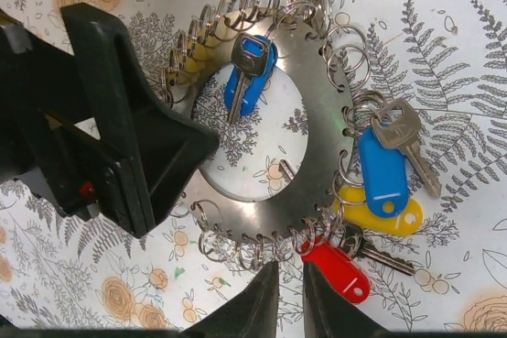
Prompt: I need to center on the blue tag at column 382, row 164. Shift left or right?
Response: right

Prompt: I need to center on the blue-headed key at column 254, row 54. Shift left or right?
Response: left

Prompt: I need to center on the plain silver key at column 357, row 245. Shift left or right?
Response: right

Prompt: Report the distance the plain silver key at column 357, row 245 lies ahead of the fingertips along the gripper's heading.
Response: Roughly 4.2 cm.

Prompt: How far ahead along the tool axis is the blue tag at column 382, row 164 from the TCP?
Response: 5.9 cm more.

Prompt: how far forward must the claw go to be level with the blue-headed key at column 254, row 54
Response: About 12.4 cm, forward only.

